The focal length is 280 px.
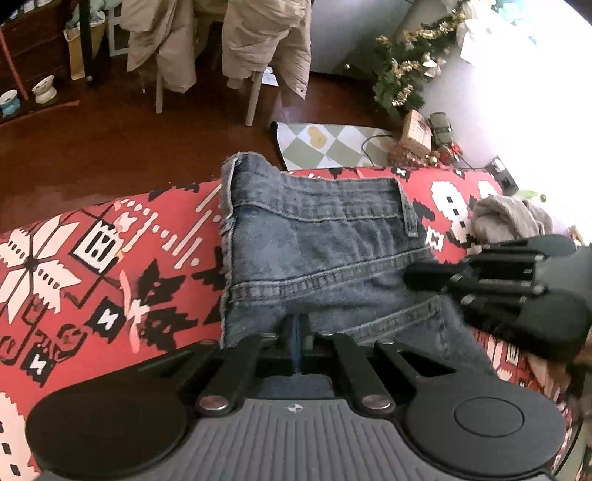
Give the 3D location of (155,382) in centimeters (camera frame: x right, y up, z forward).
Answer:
(-3.8, -3.3, 6.2)

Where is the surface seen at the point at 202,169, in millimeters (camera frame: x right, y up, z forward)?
(-298, 286, 826)

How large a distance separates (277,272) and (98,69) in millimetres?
1449

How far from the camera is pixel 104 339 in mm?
140

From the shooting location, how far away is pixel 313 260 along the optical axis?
0.591ft

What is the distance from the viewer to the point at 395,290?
0.650 ft

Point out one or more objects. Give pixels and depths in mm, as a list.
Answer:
- jeans (318, 252): 186 mm

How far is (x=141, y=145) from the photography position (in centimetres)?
79.1

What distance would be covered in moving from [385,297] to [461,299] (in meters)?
0.056

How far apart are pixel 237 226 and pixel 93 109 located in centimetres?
117.1

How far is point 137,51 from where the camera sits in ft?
1.812

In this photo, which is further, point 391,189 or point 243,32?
point 243,32

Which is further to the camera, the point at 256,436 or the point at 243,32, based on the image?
the point at 243,32

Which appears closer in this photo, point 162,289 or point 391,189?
point 162,289

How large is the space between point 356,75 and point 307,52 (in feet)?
2.104

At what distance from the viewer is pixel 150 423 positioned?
0.150ft

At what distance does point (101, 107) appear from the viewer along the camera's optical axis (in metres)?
0.798

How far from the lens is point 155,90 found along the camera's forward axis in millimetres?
807
